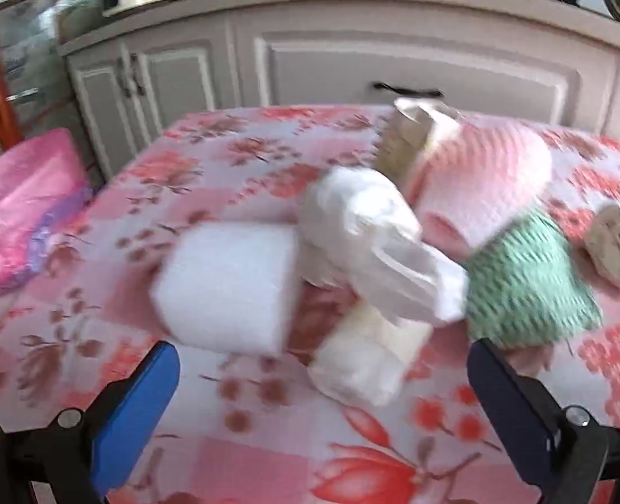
Query: From the camera's viewpoint, is the floral cloth at (370, 486) closer in than the crumpled paper carton at (615, 246)? (yes/no)
Result: yes
Query: Find the distance between the crumpled white bag at (370, 236) and the camera.
Result: 5.9 inches
Query: Depth of the surface at (406, 441) from the viewer?
Result: 5.8 inches
